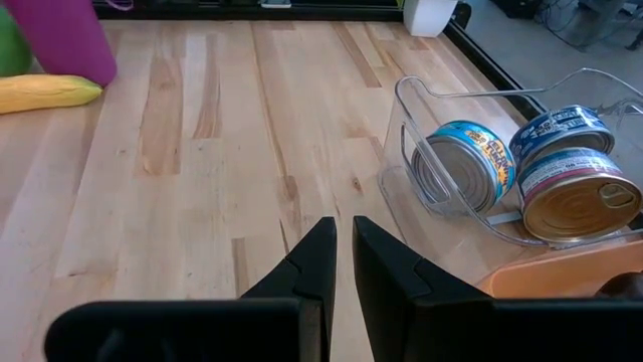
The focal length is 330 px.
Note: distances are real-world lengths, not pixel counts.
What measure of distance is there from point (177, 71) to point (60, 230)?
0.804 ft

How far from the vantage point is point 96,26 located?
35.4 centimetres

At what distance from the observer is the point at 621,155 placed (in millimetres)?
322

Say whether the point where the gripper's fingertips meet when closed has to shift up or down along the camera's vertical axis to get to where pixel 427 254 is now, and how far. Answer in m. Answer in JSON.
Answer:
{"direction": "down", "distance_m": 0.050}

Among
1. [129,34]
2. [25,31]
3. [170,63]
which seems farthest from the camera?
[129,34]

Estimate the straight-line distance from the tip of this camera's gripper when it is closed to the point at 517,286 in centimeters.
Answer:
18.7

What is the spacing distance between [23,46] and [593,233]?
2.063 ft

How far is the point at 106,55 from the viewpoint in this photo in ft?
1.227

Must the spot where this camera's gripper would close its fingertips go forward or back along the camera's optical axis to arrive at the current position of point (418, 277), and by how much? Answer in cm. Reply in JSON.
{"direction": "back", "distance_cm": 4.3}

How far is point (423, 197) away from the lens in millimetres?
317

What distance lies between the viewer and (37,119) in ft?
1.125

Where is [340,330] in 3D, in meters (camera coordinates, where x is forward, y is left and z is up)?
(0.242, -0.015, -0.113)

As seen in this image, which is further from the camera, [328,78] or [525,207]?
[328,78]

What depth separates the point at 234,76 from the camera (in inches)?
17.07

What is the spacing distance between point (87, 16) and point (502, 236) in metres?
0.474

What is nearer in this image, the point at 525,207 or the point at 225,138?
the point at 525,207

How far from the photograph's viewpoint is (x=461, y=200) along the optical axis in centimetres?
20.1

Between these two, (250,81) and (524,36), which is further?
(524,36)

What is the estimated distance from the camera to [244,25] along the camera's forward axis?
0.531 m

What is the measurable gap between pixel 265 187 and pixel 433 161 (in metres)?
0.165

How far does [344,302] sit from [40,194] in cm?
28.0

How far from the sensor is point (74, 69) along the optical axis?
1.183ft

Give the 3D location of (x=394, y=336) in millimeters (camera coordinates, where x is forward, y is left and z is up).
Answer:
(69, -16, -33)

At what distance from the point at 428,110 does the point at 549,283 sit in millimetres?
258

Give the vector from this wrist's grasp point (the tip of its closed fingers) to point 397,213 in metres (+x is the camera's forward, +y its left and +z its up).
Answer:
(0.209, -0.065, -0.016)

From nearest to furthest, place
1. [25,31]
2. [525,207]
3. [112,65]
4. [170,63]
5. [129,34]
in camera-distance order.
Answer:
1. [525,207]
2. [25,31]
3. [112,65]
4. [170,63]
5. [129,34]

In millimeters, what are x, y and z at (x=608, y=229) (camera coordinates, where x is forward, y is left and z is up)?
(288, -257, -46)
